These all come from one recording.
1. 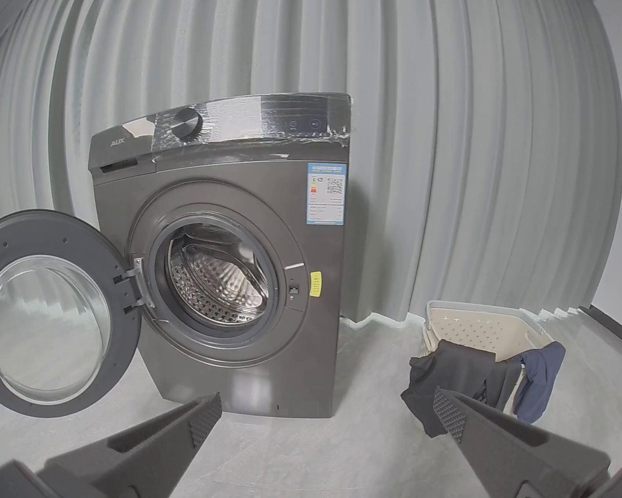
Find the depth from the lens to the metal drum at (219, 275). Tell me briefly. I'd estimate 0.779m.
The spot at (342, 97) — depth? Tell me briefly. I'd estimate 0.362m.
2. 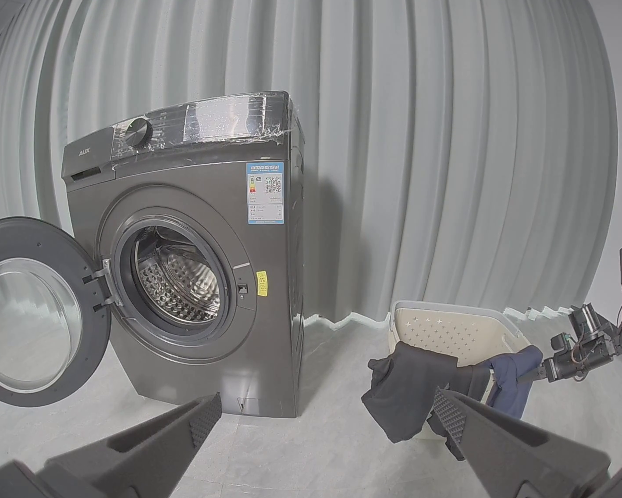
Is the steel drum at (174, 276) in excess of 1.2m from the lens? No
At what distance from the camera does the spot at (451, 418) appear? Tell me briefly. It's about 0.070m away.
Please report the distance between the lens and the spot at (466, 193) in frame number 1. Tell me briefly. Roughly 0.976m.
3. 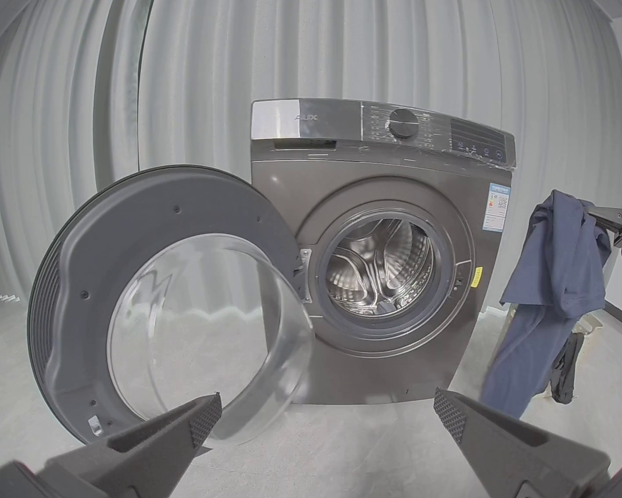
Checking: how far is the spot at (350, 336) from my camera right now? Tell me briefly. It's about 0.548m away.
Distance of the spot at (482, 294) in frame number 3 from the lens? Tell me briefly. It's roughly 0.498m from the lens.
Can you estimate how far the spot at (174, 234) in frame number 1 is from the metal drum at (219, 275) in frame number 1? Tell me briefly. Somewhere around 0.304m.
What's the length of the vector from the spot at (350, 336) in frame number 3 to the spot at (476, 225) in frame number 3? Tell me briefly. Roughly 0.412m in a straight line.
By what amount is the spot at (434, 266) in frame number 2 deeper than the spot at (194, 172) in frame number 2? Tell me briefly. by 0.684m
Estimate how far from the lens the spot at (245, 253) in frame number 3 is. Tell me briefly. I'd say 0.330m.
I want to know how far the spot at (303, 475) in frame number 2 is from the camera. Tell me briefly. Its depth is about 0.414m.
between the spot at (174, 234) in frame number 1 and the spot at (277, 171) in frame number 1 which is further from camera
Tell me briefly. The spot at (174, 234) in frame number 1.
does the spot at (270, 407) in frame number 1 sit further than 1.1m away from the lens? No
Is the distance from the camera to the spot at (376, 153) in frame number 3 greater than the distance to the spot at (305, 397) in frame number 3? No
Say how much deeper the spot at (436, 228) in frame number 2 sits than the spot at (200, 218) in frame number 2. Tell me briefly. About 0.571m further away.
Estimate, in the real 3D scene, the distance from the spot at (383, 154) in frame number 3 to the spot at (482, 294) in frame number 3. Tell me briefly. About 0.439m apart.
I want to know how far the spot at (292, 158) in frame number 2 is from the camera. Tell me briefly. About 0.423m from the camera.
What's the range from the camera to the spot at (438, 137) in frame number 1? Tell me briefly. About 0.903m from the camera.
